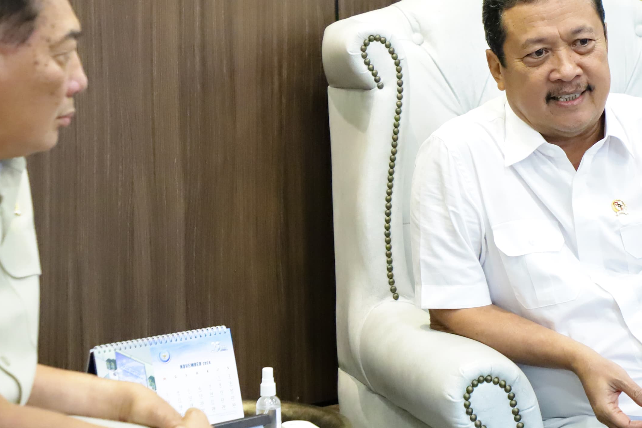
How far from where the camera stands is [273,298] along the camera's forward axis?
8.46 ft

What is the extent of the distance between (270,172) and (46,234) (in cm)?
54

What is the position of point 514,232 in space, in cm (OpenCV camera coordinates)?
(34, 3, 196)

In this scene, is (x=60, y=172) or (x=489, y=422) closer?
(x=489, y=422)

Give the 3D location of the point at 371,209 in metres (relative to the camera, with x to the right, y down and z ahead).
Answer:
(0.10, -0.01, 2.26)

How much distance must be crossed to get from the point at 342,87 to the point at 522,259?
61 cm

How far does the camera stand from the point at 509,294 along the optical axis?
1983mm

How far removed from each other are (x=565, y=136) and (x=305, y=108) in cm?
75

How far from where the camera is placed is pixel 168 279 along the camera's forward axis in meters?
2.42

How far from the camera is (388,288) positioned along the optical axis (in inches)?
89.7

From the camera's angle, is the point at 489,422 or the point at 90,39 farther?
the point at 90,39

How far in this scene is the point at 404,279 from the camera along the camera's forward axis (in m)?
2.29

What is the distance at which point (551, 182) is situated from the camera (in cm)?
201

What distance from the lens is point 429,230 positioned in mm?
1959

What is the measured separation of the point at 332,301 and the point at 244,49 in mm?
643

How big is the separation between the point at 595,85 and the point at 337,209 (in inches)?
26.4

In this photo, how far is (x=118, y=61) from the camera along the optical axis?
228 cm

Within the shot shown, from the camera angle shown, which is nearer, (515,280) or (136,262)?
(515,280)

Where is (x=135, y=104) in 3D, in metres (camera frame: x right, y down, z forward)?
(-0.39, -0.23, 2.32)

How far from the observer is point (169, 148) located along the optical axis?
7.81 feet

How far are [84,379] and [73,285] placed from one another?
79 centimetres
